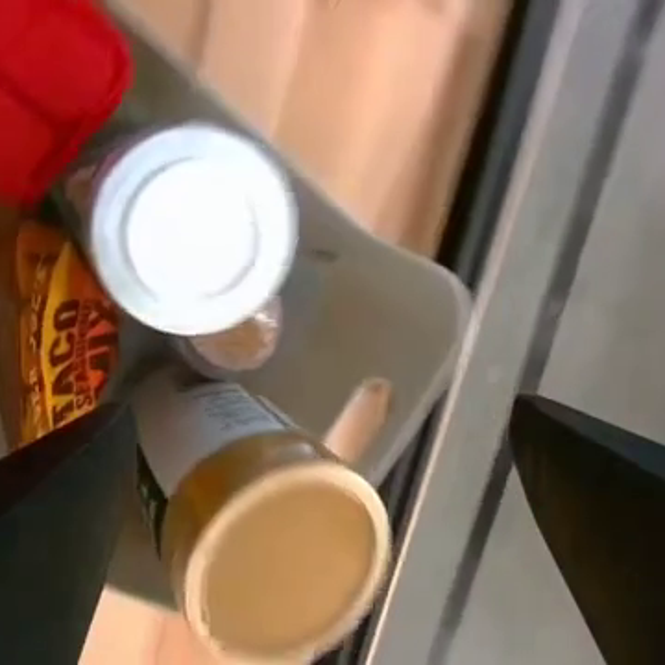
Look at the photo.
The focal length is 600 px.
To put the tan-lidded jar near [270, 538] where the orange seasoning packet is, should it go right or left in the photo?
left
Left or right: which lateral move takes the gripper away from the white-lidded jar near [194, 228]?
right
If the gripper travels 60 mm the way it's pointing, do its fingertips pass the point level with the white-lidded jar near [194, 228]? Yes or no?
Yes.
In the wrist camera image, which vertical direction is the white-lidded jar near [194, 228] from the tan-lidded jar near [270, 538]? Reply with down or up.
up
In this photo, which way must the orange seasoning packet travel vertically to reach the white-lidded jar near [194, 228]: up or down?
up
